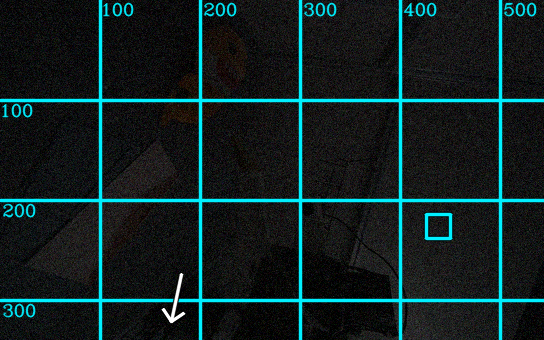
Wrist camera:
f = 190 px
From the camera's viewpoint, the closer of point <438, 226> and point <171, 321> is point <171, 321>.
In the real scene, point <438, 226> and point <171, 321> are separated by 84.2 cm, point to point.
